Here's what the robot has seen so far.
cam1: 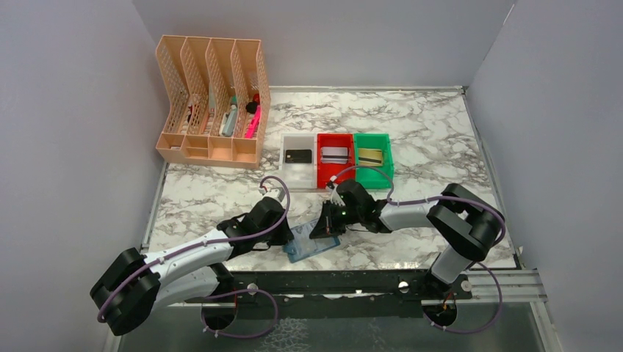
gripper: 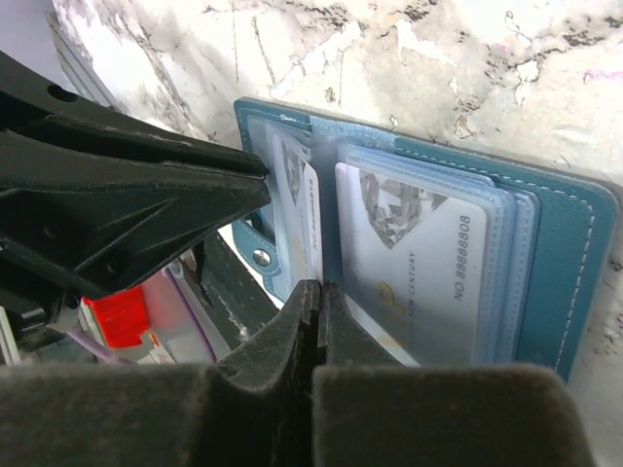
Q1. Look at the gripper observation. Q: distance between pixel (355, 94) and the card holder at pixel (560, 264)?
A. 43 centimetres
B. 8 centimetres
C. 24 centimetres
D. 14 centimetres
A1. B.

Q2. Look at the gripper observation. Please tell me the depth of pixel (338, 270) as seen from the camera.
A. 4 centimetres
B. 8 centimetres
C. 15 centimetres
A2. C.

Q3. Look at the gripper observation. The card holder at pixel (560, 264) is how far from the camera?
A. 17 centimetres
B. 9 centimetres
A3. B.

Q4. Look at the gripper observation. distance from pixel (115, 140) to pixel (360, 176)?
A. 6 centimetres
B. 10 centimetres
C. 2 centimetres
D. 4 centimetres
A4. B.

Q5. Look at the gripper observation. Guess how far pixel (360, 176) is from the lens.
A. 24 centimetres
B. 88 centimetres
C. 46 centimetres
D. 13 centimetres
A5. D.

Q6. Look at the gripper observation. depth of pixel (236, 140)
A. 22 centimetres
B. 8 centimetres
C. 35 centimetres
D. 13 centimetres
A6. A.

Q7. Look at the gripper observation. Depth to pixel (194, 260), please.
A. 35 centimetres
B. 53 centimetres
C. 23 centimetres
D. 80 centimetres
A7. A.

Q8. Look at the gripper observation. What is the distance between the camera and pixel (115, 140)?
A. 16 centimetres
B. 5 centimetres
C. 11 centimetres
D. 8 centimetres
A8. A.

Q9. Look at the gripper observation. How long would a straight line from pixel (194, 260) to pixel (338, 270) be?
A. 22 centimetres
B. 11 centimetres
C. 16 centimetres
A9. A.

